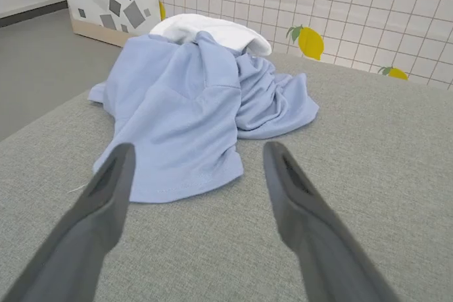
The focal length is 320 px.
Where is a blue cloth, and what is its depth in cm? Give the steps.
Location: (195, 94)
Endpoints: (115, 121), (317, 108)
Size in the image = sqrt((317 - 115)^2 + (121 - 108)^2) = 202 px
Actual size: about 21.0 cm
Depth = focal length * actual size / size in the image = 320 * 21.0 / 202 = 33.3 cm
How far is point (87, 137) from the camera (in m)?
0.344
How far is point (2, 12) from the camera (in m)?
1.634
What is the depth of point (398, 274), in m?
0.208
